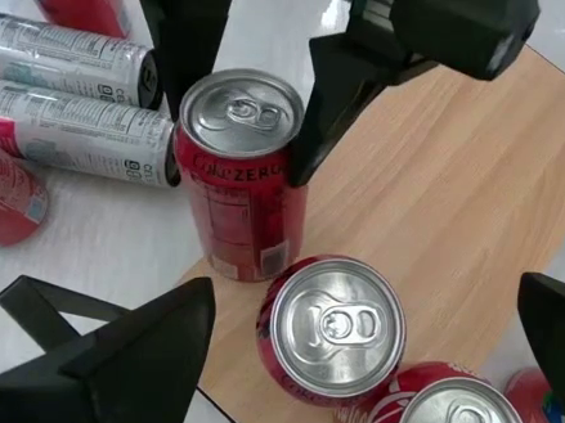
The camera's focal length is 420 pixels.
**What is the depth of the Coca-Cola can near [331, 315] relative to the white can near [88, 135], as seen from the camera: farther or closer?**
closer

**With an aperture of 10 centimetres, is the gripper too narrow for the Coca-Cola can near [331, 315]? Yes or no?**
no

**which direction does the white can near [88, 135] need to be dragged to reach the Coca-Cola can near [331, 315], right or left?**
right

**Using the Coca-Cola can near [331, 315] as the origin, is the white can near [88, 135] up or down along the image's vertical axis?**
up

